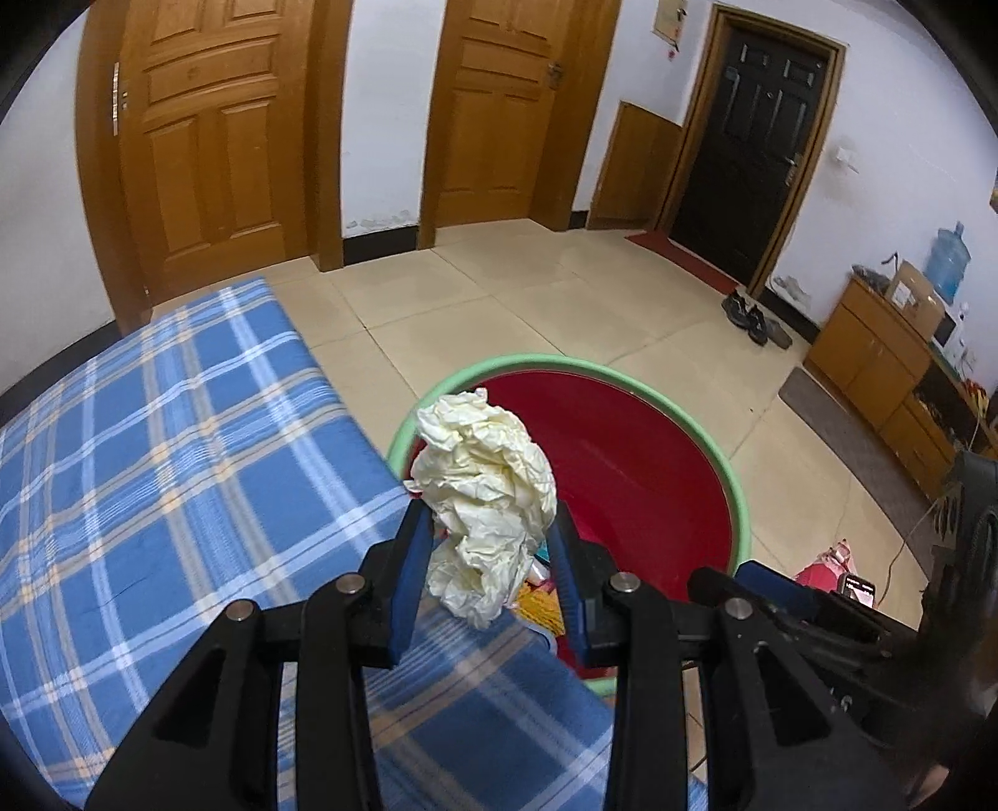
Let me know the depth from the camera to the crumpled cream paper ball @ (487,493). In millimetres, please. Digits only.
100
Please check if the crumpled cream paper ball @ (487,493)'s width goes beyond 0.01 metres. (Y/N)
Y.
